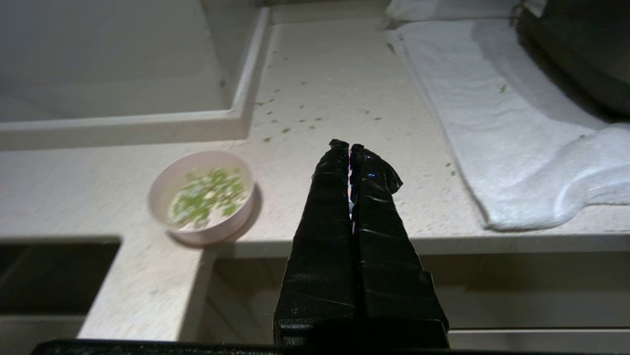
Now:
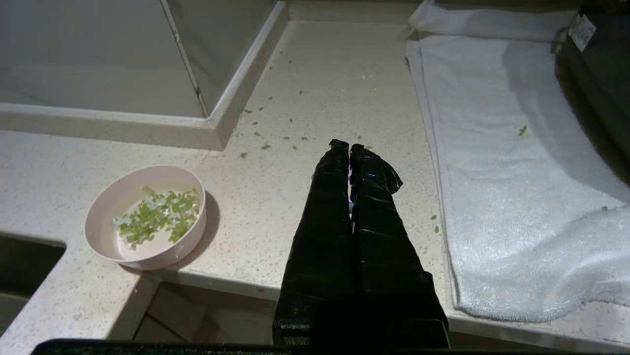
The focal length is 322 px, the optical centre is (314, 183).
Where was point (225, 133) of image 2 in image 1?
[247, 122]
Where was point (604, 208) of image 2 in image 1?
[582, 136]
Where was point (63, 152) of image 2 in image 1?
[90, 161]
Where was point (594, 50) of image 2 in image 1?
[549, 14]
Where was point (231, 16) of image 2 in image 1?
[235, 18]
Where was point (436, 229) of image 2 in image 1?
[452, 173]
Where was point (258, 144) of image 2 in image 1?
[278, 129]
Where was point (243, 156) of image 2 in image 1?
[267, 140]
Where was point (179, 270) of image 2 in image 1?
[236, 240]
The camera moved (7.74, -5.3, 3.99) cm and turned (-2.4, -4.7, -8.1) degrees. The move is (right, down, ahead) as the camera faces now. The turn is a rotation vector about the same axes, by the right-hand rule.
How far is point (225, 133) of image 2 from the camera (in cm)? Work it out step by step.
Match in image 1: (247, 122)
Lens distortion: small
With the camera's turn undone = (247, 122) rotated by (2.4, 4.7, 8.1) degrees = (284, 102)
Disparity in x = 284 - 225 = 59 px
Pixels from centre = 284 - 314 = -30 px
Depth = (focal length * move right - pixels from centre * move ahead) / disparity = (322 * 7.74 - (-30) * 3.99) / 59 = (2492.28 - (-119.7)) / 59 = 2611.98 / 59 = 44.3 cm
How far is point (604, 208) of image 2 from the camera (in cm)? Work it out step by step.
Match in image 1: (582, 136)
Lens distortion: small
With the camera's turn undone = (582, 136) rotated by (2.4, 4.7, 8.1) degrees = (637, 161)
Disparity in y = 161 - 208 = -47 px
Pixels from centre = 161 - 183 = -22 px
Depth = (focal length * move down - pixels from centre * move ahead) / disparity = (322 * (-5.3) - (-22) * 3.99) / (-47) = (-1706.6 - (-87.78)) / (-47) = -1618.82 / (-47) = 34.4 cm
